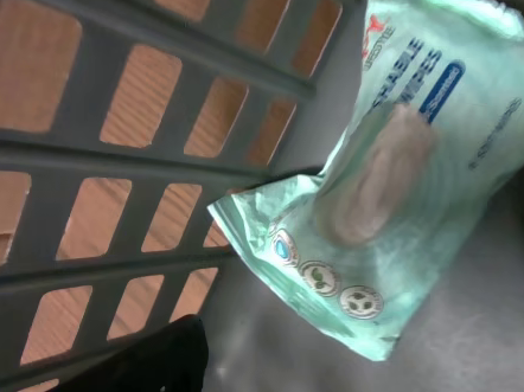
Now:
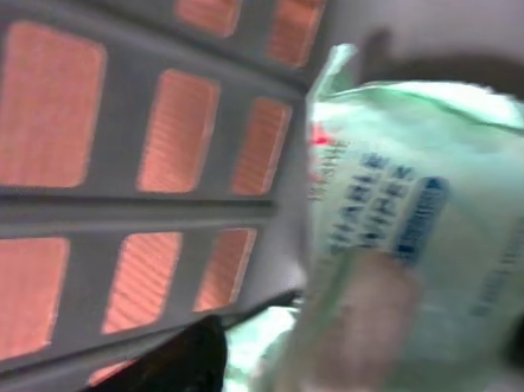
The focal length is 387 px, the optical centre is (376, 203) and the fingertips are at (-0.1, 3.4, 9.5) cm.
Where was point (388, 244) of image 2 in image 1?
[414, 104]
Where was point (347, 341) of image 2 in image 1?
[374, 177]
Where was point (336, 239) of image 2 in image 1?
[377, 96]
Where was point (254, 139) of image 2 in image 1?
[315, 28]
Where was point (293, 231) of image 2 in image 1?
[324, 116]
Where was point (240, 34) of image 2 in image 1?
out of view
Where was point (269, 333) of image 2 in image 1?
[295, 192]
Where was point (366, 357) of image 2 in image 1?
[384, 188]
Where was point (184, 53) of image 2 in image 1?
out of view
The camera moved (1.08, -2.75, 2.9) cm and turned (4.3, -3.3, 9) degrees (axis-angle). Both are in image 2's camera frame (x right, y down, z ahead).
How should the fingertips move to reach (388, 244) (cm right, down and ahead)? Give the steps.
Match in image 1: (414, 104)
Lens distortion: small
Without the rotation = (414, 104) rotated by (-4.3, 3.3, -9) degrees = (422, 127)
Disparity in y = 127 - 244 = -117 px
Pixels from centre = 127 - 203 = -76 px
Depth = (focal length × move down - pixels from centre × move ahead) / disparity = (387 × (-2.75) - (-76) × 2.9) / (-117) = (-1064.25 - (-220.4)) / (-117) = -843.85 / (-117) = 7.2 cm
Right of the camera = (x - centre x) × depth / focal length = (388 - 376) × 7.2 / 387 = 0.2 cm
Down from the camera = (y - centre y) × depth / focal length = (244 - 203) × 7.2 / 387 = 0.8 cm
From the fingertips = (right, down, depth) - fingertips = (0.2, 0.8, 7.2) - (-0.1, 3.4, 9.5) = (0.3, -2.6, -2.3) cm
Between the fingers? no
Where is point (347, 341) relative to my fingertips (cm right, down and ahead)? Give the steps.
Match in image 1: (374, 177)
Lens distortion: small
Without the rotation = (374, 177) rotated by (-4.3, 3.3, -9) degrees = (394, 205)
Disparity in y = 205 - 341 = -136 px
Pixels from centre = 205 - 203 = 2 px
Depth = (focal length × move down - pixels from centre × move ahead) / disparity = (387 × (-2.75) - 2 × 2.9) / (-136) = (-1064.25 - 5.8) / (-136) = -1070.05 / (-136) = 7.9 cm
Right of the camera = (x - centre x) × depth / focal length = (347 - 376) × 7.9 / 387 = -0.6 cm
Down from the camera = (y - centre y) × depth / focal length = (341 - 203) × 7.9 / 387 = 2.8 cm
From the fingertips = (right, down, depth) - fingertips = (-0.6, 2.8, 7.9) - (-0.1, 3.4, 9.5) = (-0.5, -0.6, -1.6) cm
Between the fingers? maybe
